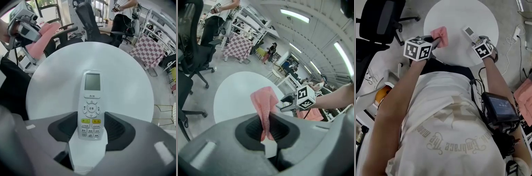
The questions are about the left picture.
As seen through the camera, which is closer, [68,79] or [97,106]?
[97,106]

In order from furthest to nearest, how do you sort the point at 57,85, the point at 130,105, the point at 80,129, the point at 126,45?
the point at 126,45 → the point at 57,85 → the point at 130,105 → the point at 80,129

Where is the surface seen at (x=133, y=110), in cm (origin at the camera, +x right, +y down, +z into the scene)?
(11.9, 6.2, 10.3)

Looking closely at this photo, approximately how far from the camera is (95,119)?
8.4 centimetres

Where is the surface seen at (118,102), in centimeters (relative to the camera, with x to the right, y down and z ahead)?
(7.6, 3.6, 11.5)

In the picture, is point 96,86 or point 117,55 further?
point 117,55

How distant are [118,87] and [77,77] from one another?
0.396 ft

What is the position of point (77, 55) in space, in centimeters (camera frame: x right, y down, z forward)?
(-4.3, -13.1, 18.7)

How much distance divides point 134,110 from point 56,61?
315 millimetres

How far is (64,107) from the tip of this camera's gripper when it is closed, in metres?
0.06

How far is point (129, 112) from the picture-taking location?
0.10 meters

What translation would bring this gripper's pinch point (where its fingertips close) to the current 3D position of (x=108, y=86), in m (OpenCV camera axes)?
(0.054, -0.055, 0.023)

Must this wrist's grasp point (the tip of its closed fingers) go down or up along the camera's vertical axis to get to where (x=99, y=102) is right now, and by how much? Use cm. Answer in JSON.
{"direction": "up", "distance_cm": 2.3}

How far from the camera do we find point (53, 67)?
174mm

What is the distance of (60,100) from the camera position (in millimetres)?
127

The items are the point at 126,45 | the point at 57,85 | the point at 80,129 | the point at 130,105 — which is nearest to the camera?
the point at 80,129

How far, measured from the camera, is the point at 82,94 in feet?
0.32

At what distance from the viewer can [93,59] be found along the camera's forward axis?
0.17 meters

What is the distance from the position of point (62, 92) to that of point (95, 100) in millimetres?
93

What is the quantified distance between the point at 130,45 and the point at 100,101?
2.78m

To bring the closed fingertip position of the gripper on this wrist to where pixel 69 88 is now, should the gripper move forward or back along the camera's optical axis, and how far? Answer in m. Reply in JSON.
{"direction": "forward", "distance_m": 0.030}

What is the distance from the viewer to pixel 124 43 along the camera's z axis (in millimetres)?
1435

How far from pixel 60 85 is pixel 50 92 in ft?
0.13

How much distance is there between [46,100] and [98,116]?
0.488 ft

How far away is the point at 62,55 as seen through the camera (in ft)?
0.65

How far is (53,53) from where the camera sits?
21.2 cm

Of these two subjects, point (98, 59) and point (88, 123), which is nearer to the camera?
point (88, 123)
